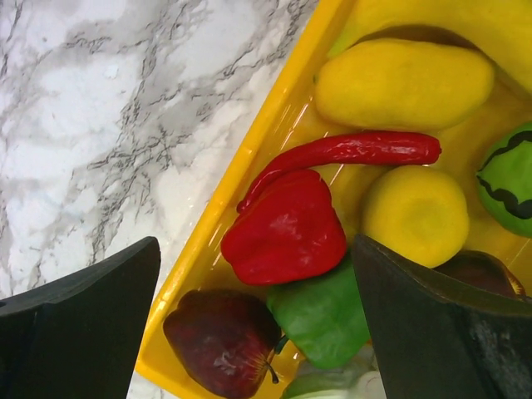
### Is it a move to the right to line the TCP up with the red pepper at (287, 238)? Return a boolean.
true

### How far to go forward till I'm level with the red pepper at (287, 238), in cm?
roughly 3.8 cm

